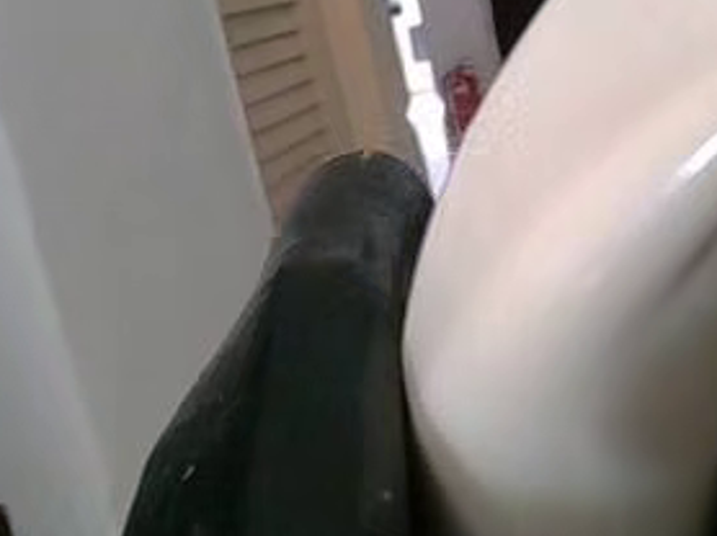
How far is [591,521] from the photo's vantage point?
0.062 m

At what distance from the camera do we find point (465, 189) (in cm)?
6.3

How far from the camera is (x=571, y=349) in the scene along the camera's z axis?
2.24 inches

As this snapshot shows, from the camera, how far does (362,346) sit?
0.062 m

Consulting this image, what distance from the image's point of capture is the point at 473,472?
0.061 meters

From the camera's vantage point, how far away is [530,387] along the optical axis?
0.192ft

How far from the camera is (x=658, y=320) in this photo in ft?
0.185

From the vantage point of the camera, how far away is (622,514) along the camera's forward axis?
62 mm

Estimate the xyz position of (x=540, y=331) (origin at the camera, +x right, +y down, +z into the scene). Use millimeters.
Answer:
(10, 3, 57)

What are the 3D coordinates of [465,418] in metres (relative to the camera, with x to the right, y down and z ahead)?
(0.006, 0.009, 0.061)

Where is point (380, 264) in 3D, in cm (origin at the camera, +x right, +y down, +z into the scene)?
(0.1, 0.0, 6.9)

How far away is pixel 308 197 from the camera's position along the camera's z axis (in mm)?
83
